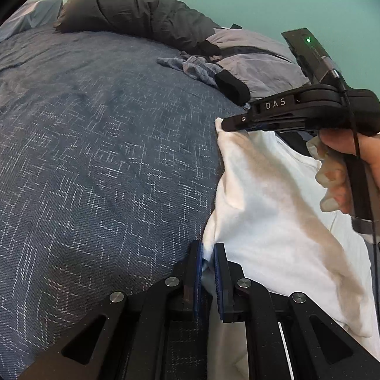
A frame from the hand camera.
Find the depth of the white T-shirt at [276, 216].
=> approx. 16.6 cm
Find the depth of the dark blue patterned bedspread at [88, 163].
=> approx. 11.0 cm
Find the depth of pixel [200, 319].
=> approx. 8.4 cm
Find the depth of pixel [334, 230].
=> approx. 24.2 cm
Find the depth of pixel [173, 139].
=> approx. 17.0 cm
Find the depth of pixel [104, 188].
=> approx. 10.5 cm
